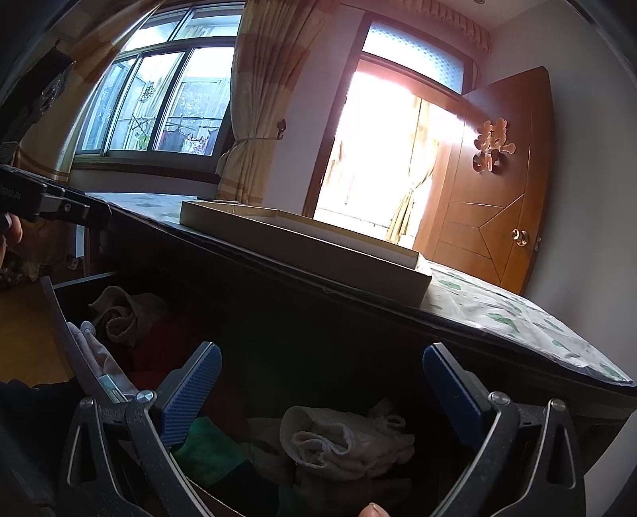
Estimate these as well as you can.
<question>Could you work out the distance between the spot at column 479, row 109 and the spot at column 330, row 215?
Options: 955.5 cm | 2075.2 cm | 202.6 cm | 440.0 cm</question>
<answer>202.6 cm</answer>
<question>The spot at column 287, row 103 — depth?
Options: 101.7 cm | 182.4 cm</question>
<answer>101.7 cm</answer>
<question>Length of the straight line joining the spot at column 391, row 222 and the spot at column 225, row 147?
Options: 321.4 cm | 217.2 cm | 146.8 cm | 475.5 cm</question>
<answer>217.2 cm</answer>
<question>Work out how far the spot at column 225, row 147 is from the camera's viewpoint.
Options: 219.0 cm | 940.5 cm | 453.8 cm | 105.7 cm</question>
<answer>105.7 cm</answer>
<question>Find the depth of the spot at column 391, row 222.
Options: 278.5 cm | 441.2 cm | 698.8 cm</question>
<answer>278.5 cm</answer>
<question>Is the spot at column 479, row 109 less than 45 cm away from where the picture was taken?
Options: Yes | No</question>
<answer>No</answer>
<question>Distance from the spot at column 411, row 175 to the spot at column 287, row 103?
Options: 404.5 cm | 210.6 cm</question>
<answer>210.6 cm</answer>
